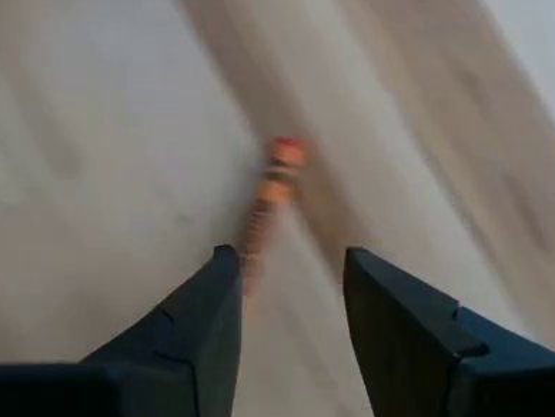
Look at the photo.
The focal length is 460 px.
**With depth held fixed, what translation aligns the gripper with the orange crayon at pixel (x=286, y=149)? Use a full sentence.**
You point straight at the orange crayon after moving 0.1 in left and 0.7 in up.

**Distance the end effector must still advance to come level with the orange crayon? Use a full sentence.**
Projected onto the approach axis, the distance from the fingertips to the orange crayon comes to 1.3 in.

